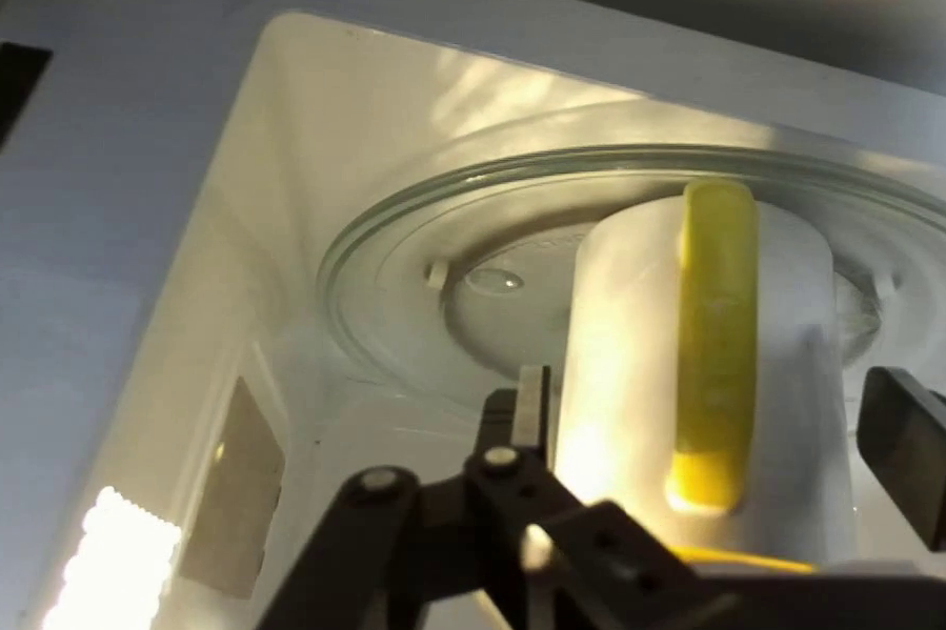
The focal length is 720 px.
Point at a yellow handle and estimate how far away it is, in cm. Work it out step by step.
Pixel: (718, 238)
Endpoints: (678, 343), (756, 347)
Size in the image = √((756 − 678)² + (347 − 343)²) = 78 px
Real size ≈ 1.7 cm
Distance from the camera = focal length × real size ÷ size in the image = 720 × 1.7 ÷ 78 = 15.7 cm
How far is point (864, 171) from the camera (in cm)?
18.8
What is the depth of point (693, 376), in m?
0.16
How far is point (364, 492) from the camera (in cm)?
11.1
